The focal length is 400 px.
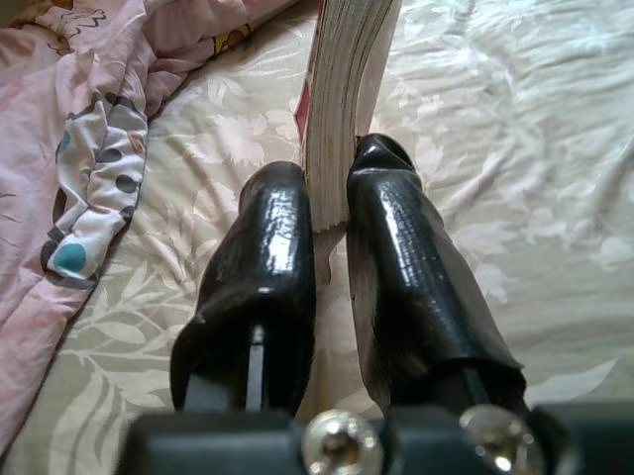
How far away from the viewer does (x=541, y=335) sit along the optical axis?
24.8 cm

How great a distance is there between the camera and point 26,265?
0.330 metres

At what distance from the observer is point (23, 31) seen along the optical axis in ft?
2.209

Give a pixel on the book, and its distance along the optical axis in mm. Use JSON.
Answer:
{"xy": [341, 94], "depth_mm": 81}

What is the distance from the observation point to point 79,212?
36.2cm

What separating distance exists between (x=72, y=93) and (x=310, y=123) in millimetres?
441

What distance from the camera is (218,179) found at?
1.281 ft

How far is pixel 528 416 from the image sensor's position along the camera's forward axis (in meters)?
0.062

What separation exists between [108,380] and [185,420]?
26.8cm

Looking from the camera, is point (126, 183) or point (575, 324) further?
point (126, 183)

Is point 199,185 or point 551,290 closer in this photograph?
point 551,290

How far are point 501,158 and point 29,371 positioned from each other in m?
0.404

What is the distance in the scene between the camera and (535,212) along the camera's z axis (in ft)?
0.993

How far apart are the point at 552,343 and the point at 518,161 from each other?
0.162 m

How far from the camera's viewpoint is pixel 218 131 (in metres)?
0.439

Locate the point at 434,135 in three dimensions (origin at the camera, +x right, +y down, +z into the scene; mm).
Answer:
(115, -94, 377)

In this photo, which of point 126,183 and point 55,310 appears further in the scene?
point 126,183

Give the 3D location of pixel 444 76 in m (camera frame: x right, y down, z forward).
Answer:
(0.143, -0.171, 0.429)
